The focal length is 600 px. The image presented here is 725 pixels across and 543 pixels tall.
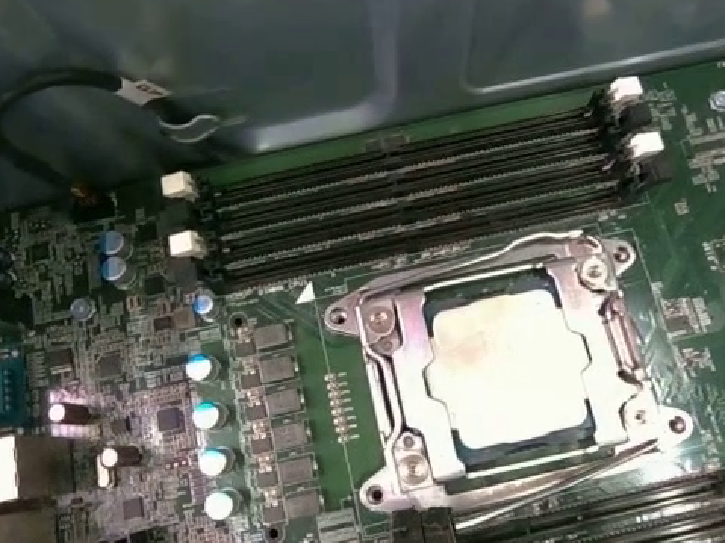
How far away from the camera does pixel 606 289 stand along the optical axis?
185mm

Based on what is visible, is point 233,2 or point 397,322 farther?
point 397,322

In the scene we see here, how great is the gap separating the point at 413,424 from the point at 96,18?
0.135 metres

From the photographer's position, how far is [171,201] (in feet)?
0.636

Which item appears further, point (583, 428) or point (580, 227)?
point (580, 227)

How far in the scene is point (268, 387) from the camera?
184 mm

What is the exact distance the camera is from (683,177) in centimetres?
20.1

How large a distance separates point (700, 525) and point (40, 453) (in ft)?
0.626

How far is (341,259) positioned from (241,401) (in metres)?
0.055

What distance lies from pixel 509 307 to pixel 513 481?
0.171 feet

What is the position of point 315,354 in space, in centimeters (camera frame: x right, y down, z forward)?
(-1.5, 2.6, 19.0)

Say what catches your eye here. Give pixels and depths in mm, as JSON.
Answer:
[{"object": "cpu", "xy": [522, 363], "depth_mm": 178}, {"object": "motherboard socket", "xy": [409, 437], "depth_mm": 178}]

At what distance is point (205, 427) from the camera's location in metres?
0.179

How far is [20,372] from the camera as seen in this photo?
193mm

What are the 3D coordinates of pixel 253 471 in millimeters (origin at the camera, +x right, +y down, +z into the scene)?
(-33, 61, 181)

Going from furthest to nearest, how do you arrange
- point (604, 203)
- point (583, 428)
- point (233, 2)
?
point (604, 203), point (583, 428), point (233, 2)

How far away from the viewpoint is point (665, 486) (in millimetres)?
171

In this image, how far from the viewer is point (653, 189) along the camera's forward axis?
20.0cm
